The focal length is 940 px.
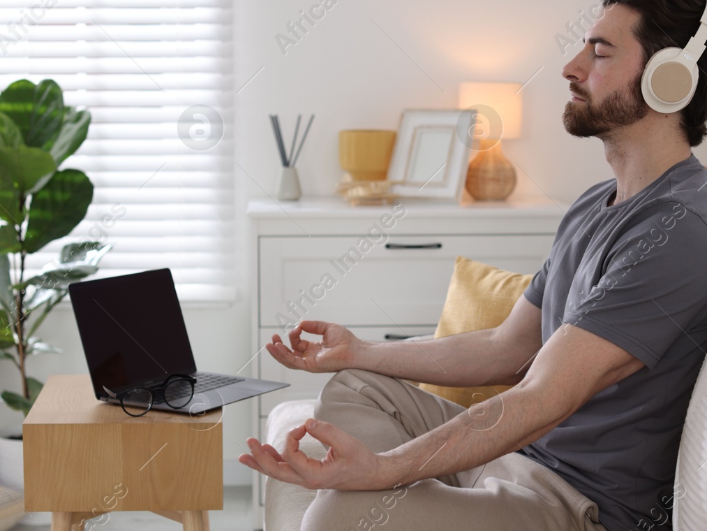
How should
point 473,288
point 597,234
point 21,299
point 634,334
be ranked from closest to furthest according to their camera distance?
point 634,334 → point 597,234 → point 473,288 → point 21,299

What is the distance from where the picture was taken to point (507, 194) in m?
3.17

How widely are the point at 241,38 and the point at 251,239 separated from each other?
787mm

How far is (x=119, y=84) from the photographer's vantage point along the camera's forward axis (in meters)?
3.23

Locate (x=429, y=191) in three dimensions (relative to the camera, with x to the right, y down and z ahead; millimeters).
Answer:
(249, -244, 3094)

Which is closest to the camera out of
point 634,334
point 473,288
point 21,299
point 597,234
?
point 634,334

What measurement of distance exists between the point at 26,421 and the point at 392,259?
5.00 ft

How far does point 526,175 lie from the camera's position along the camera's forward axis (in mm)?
3391

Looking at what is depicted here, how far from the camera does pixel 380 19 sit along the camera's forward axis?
128 inches

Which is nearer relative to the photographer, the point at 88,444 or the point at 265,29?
the point at 88,444

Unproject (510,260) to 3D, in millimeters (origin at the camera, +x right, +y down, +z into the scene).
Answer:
(490, -16, 2950)

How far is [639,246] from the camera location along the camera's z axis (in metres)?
1.43

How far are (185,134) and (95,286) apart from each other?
163 cm

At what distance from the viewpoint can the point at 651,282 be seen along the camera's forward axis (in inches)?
54.2

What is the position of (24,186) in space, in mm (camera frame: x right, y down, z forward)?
(-954, -230, 2720)

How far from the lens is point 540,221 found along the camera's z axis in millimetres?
2942

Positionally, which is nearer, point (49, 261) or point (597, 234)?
point (597, 234)

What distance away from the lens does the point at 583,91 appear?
1.65 m

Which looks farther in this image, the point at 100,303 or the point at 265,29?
the point at 265,29

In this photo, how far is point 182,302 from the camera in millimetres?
3267

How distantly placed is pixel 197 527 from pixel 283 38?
6.49 feet

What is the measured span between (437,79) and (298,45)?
0.50 m

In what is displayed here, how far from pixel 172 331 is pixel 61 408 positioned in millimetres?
259
